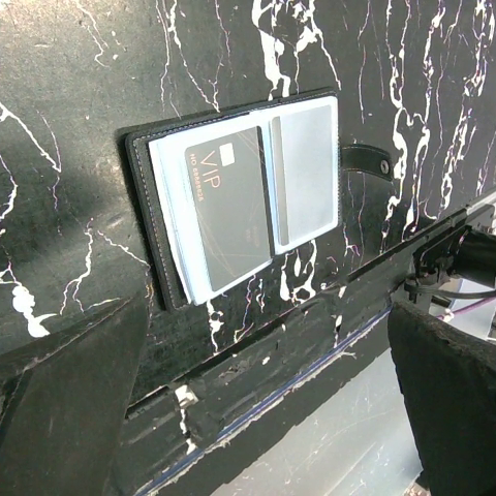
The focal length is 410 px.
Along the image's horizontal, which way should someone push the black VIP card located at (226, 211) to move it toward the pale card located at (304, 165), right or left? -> Right
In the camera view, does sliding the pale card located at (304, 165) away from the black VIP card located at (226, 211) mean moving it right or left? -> Right
